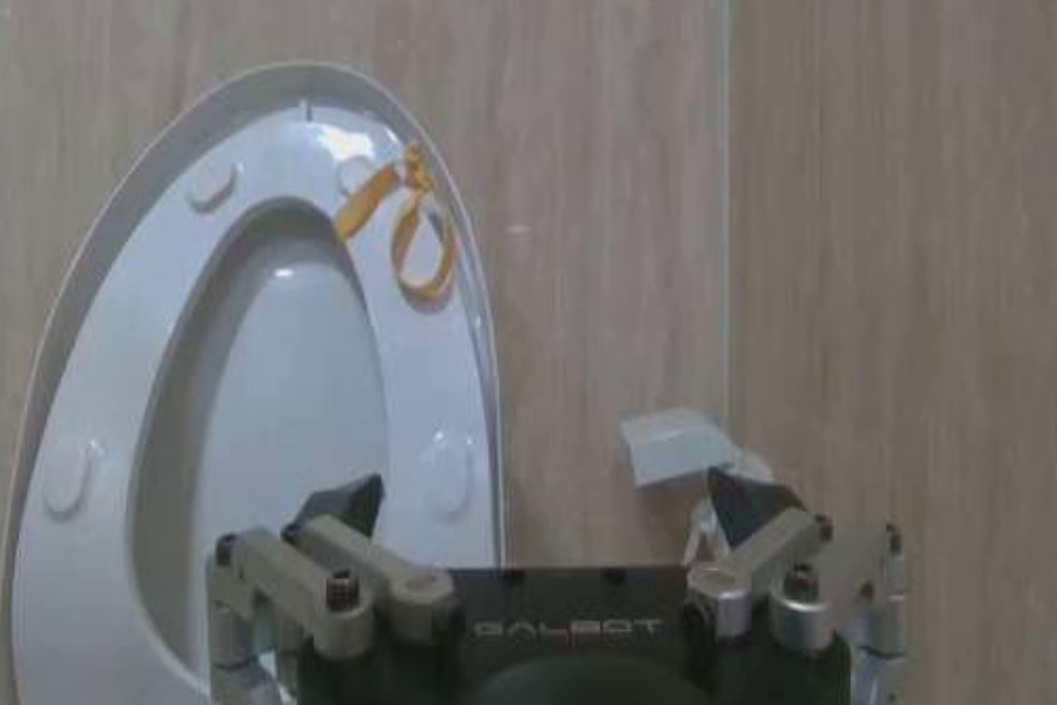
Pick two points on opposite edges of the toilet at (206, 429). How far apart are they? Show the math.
Physical size ≈ 38.6 cm
Opposite edges: (28, 404), (499, 471)
Size in pixels = √((499 − 28)² + (471 − 404)²) = 476 px
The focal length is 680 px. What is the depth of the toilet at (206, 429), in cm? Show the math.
Distance from the camera = focal length × physical size / size in pixels = 680 × 38.6 / 476 = 55.1 cm
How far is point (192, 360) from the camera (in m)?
0.580
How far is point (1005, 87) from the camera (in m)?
0.376
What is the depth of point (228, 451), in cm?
59.4
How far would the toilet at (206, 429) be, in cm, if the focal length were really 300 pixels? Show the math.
Distance from the camera = focal length × physical size / size in pixels = 300 × 38.6 / 476 = 24.3 cm
